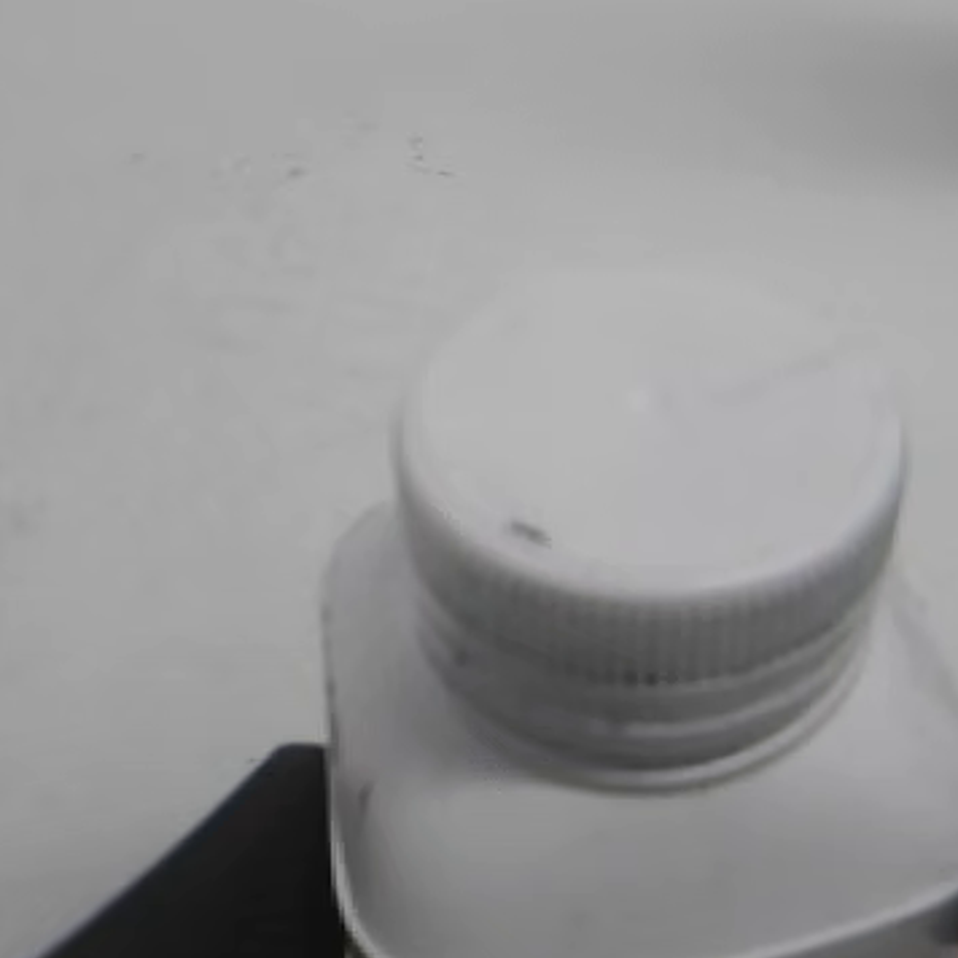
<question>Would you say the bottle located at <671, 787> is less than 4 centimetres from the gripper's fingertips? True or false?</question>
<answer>true</answer>
